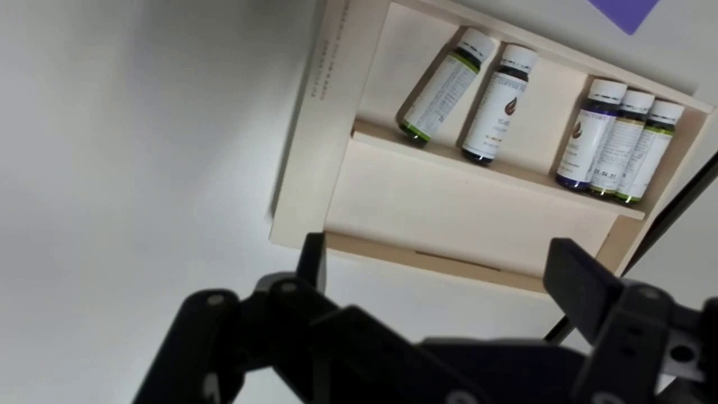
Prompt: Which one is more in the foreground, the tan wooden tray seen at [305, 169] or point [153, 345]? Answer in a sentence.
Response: Between the tan wooden tray seen at [305, 169] and point [153, 345], the one that comes first in depth is the tan wooden tray seen at [305, 169].

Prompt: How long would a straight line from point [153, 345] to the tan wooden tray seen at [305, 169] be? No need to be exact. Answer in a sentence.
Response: Measured point to point, point [153, 345] and the tan wooden tray seen at [305, 169] are 21 cm apart.

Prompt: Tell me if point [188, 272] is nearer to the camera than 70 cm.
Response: yes

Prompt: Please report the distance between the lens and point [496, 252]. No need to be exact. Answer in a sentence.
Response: Point [496, 252] lies at roughly 35 cm from the camera.

